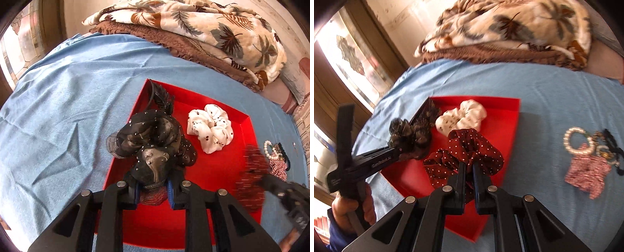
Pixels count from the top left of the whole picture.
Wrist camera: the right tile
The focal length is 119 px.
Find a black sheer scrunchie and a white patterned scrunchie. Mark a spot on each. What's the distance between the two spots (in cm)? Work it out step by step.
Black sheer scrunchie: at (407, 136), depth ≈ 19.8 cm
White patterned scrunchie: at (463, 116), depth ≈ 22.3 cm
Difference in the image plane ≈ 10.8 cm
Depth difference = 22.3 - 19.8 = 2.5 cm
Total distance = √(difference in the image plane² + depth difference²) = √(10.8² + 2.5²) = 11.1 cm
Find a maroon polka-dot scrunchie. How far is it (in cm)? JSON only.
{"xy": [469, 147], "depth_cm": 13.2}
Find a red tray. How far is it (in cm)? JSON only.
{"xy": [508, 116], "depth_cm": 22.1}
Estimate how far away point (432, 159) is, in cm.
13.7
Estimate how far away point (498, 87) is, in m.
0.286
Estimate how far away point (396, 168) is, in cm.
23.7
